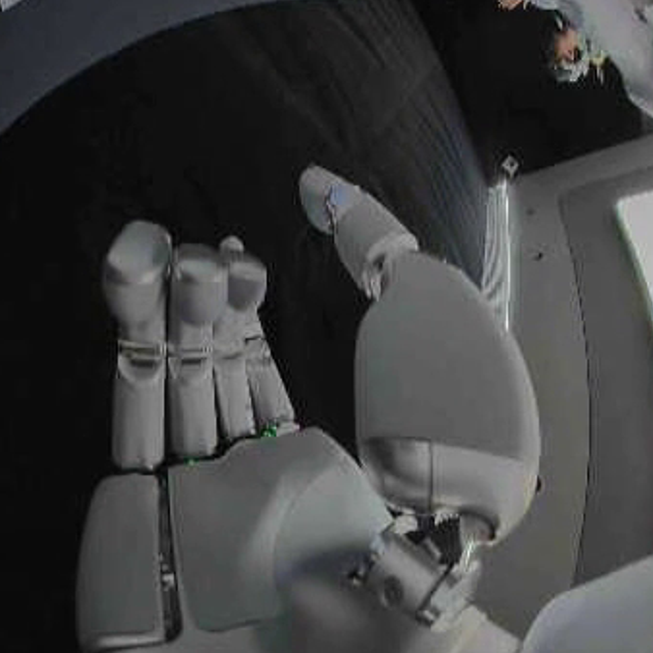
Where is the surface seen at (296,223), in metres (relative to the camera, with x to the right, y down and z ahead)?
(-0.083, -0.232, 0.703)

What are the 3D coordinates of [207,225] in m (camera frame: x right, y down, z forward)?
(-0.265, -0.178, 0.522)

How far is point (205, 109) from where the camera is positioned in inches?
19.61

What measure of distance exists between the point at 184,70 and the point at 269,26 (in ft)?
1.258

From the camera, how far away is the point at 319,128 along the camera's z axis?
777 mm

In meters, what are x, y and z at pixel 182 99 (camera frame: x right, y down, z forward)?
(-0.335, -0.422, 0.451)

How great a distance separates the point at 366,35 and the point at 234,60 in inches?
36.74

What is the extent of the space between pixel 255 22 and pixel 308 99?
283mm

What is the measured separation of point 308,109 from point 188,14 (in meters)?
0.601

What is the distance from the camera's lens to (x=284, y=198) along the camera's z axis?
0.675m

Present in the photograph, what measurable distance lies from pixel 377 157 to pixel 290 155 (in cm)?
50.4

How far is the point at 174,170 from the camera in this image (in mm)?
459

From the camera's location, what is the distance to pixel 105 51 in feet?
0.488

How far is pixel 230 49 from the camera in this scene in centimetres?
52.8

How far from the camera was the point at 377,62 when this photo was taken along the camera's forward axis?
108.4cm

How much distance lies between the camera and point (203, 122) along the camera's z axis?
49.8cm

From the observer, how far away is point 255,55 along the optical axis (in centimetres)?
58.7

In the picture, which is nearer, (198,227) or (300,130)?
(198,227)

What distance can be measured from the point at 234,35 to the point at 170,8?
52.4 centimetres

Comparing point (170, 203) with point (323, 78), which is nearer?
point (170, 203)

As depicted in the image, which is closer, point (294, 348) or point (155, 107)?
point (155, 107)
